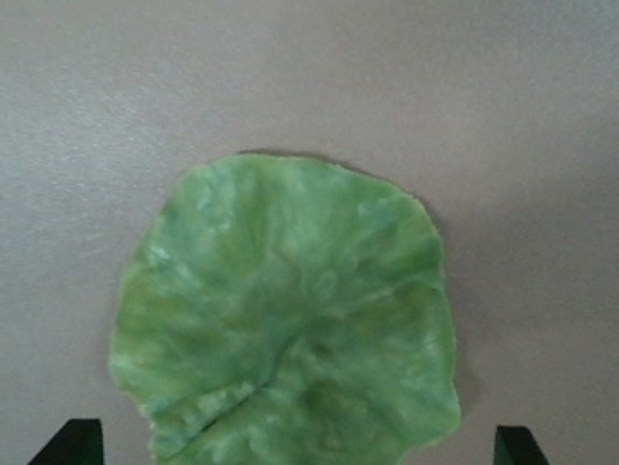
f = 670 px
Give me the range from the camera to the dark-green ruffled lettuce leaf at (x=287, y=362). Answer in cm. 21.1 cm
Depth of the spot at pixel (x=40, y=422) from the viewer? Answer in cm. 22.7 cm
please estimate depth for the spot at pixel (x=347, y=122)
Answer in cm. 20.0 cm
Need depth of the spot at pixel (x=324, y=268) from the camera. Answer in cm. 20.5 cm
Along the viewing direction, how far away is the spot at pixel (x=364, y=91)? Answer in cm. 19.7 cm
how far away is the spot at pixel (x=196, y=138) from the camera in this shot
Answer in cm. 20.3 cm
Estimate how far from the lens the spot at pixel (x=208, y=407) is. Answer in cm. 21.5 cm
